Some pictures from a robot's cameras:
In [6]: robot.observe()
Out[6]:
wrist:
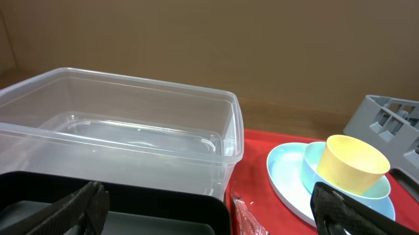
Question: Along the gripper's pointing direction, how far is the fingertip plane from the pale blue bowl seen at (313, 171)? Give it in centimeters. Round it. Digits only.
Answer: 17

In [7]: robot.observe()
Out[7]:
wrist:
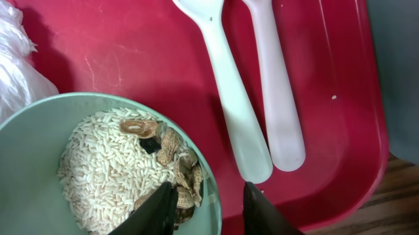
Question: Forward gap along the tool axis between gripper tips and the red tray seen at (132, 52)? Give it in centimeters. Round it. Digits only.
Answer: 7

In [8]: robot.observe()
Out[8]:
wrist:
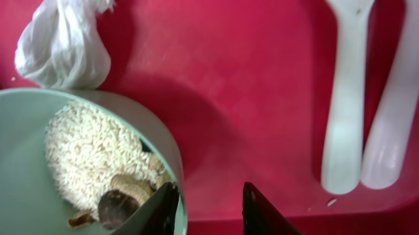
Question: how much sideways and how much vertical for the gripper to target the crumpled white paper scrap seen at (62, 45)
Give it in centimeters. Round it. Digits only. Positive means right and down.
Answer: (-7, -6)

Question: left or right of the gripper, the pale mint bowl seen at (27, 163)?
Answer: left

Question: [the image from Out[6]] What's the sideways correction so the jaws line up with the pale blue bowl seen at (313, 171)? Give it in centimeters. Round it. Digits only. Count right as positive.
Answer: +15

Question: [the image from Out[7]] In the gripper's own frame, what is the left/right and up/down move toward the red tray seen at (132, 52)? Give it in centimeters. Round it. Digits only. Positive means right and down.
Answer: (-5, -5)

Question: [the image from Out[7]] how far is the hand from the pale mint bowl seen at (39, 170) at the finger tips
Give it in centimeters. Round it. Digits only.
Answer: 11

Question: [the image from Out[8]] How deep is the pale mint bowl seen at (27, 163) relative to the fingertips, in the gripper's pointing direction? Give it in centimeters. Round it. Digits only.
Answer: 4

